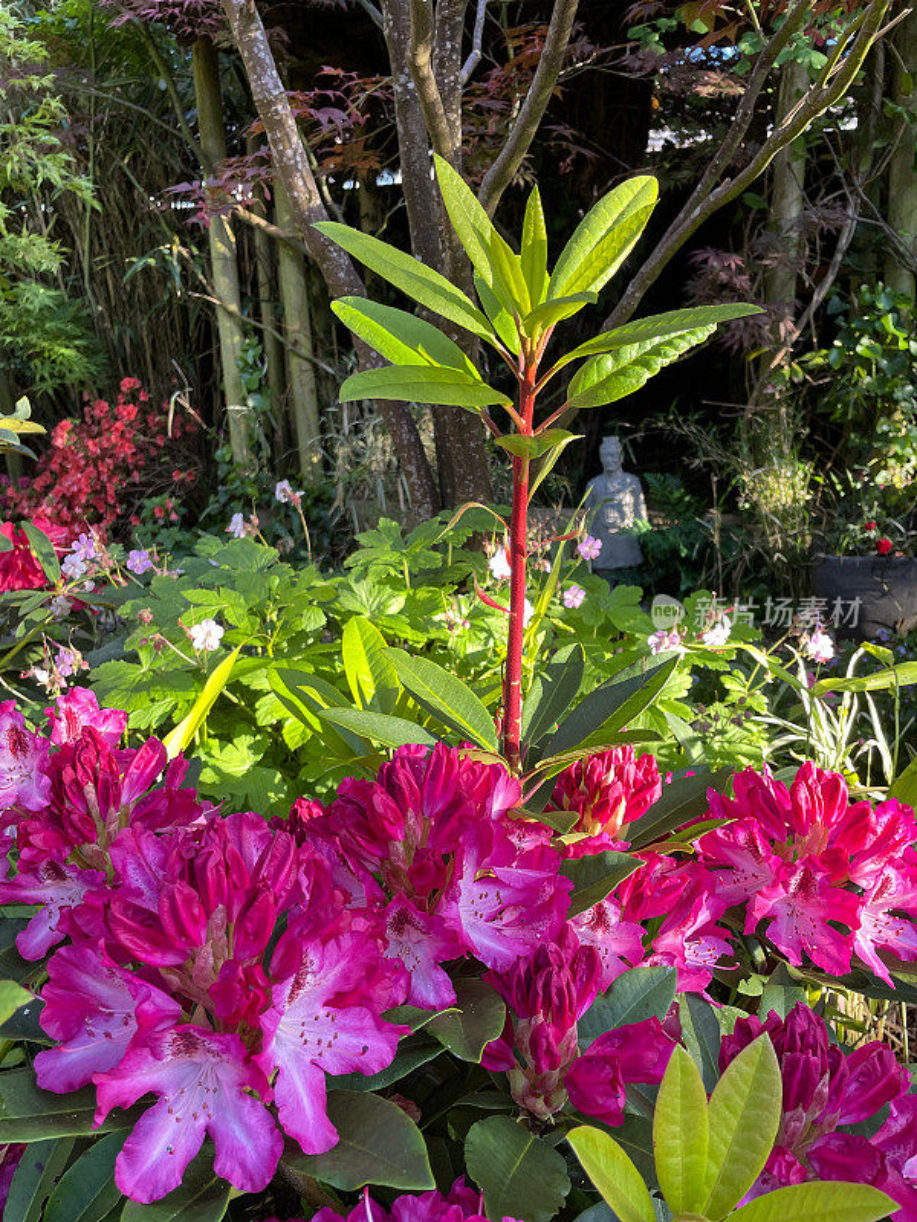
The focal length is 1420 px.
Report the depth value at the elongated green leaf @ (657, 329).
716 mm

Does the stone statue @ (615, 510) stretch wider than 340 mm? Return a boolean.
False

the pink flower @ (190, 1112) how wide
80 mm

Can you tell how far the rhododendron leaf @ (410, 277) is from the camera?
752 mm

